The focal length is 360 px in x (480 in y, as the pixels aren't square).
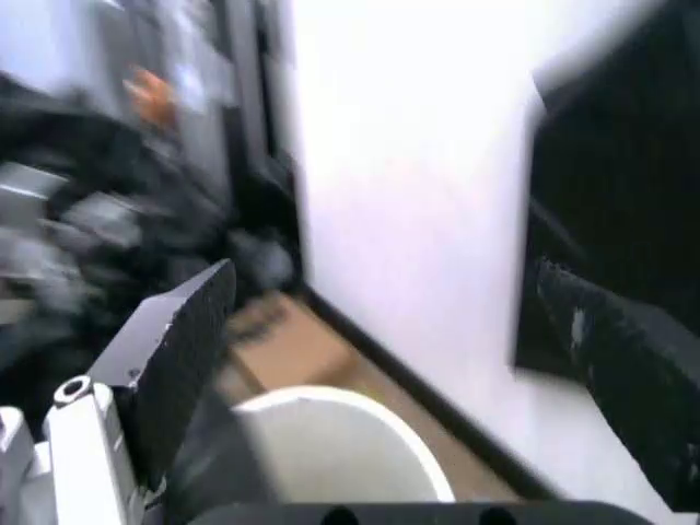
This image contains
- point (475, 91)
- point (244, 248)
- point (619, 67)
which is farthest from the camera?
point (244, 248)

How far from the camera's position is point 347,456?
1.281 ft

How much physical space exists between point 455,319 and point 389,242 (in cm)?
17.4

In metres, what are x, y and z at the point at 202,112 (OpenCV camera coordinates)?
(-0.476, -0.384, 1.179)

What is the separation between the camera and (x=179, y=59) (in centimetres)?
112.8

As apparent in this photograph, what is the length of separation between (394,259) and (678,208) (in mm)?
438

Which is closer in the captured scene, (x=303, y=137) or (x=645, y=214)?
(x=645, y=214)

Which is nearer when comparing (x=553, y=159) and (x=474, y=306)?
(x=553, y=159)

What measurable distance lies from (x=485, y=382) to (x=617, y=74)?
370 mm

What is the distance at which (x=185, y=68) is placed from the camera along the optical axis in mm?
1131

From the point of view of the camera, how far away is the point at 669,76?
11.66 inches

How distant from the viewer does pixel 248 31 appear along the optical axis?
1.170m

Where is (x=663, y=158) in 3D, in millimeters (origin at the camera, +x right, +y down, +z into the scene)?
(279, -71, 309)

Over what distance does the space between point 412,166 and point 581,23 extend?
0.280 m

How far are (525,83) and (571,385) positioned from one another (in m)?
0.278

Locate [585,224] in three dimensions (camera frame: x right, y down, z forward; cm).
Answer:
(24.9, -3.2, 36.6)

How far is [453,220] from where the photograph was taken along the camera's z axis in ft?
1.830

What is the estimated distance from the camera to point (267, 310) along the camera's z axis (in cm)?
93.1

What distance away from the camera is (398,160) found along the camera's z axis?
0.630 meters

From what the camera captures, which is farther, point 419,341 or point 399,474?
point 419,341

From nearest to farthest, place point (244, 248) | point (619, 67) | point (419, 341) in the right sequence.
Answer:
point (619, 67) → point (419, 341) → point (244, 248)

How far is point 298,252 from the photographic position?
1028 millimetres

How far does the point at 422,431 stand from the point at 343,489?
31.4 cm
